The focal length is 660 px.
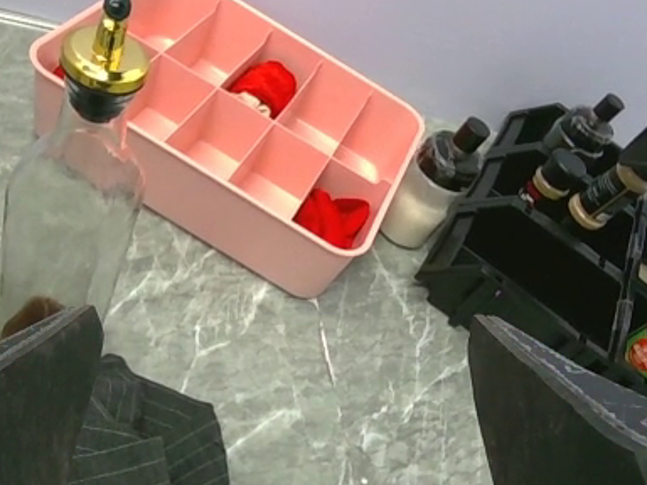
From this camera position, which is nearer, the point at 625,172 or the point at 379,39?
the point at 625,172

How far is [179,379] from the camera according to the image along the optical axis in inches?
18.80

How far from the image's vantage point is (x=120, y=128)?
0.963ft

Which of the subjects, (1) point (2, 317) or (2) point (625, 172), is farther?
(2) point (625, 172)

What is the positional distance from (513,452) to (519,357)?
1.7 cm

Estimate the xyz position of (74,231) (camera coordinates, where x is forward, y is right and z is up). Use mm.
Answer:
(322, -122, 5)

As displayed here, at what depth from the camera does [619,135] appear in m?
0.938

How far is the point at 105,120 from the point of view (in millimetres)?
281

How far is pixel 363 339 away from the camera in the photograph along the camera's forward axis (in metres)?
0.572

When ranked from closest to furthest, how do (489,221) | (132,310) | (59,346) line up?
1. (59,346)
2. (132,310)
3. (489,221)

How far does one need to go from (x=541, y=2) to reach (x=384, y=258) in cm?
35.3

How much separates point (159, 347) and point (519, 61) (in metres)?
0.561

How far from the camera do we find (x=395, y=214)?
64.3cm

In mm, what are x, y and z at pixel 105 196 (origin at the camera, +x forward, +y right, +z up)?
(315, -105, 22)

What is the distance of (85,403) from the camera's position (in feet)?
0.456

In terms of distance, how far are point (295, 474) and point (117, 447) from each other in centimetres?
17.6

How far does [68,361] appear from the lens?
0.129 metres

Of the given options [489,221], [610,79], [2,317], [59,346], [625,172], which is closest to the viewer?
[59,346]

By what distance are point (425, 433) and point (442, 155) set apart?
0.790ft

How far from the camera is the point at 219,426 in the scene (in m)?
0.466

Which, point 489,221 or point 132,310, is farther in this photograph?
point 489,221

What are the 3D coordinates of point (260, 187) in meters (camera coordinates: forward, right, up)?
(0.624, -0.060, 0.051)

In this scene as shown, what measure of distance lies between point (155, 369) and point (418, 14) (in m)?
0.482
